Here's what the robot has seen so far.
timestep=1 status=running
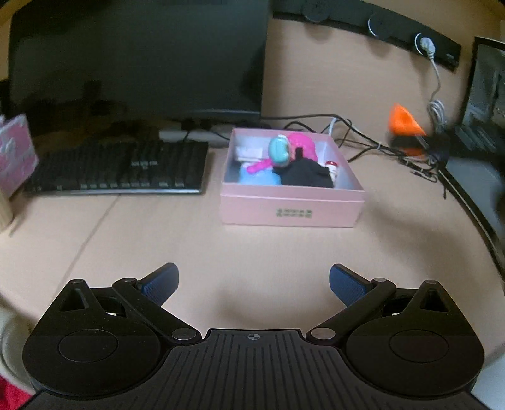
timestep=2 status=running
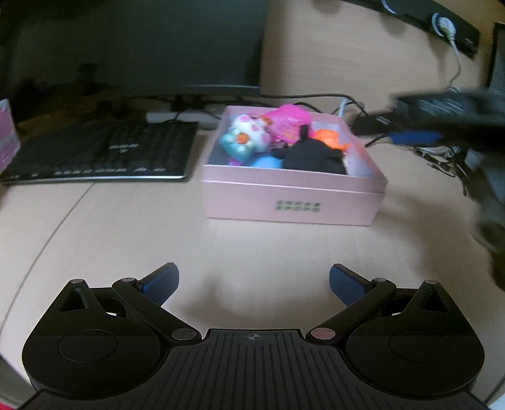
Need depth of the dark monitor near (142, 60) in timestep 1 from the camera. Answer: 34.6 cm
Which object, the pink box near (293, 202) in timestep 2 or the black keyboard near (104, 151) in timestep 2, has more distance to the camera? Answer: the black keyboard
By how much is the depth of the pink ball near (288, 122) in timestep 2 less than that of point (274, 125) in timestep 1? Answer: 25.0 cm
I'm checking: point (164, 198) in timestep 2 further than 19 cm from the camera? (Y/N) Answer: Y
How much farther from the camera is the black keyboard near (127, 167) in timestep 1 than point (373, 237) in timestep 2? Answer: 12.4 cm
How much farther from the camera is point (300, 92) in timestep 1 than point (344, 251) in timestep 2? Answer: 25.7 cm
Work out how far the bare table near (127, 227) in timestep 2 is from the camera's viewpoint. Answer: 24.1 cm
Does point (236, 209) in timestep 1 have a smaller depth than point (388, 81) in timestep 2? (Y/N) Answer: Y
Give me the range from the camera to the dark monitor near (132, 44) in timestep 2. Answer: 28.6 cm
